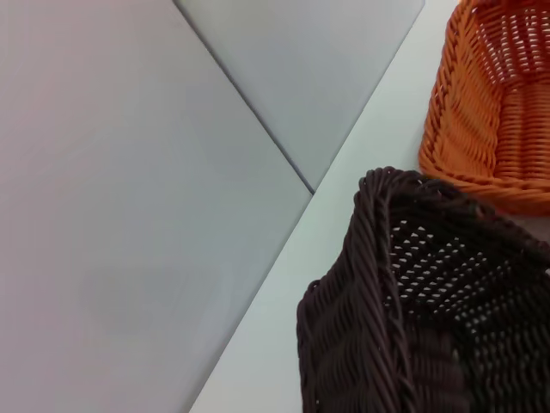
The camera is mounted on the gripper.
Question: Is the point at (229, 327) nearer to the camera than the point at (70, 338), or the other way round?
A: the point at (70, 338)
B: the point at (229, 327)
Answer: A

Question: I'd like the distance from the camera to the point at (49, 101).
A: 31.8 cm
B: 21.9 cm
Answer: A

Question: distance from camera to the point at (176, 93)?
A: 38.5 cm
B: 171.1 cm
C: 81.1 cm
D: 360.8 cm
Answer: A

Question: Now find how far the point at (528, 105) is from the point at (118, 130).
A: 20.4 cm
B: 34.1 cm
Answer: B

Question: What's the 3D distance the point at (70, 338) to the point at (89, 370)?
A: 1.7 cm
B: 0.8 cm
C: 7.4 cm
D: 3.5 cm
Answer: D

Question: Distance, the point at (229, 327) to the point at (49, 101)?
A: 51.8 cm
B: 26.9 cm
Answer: B

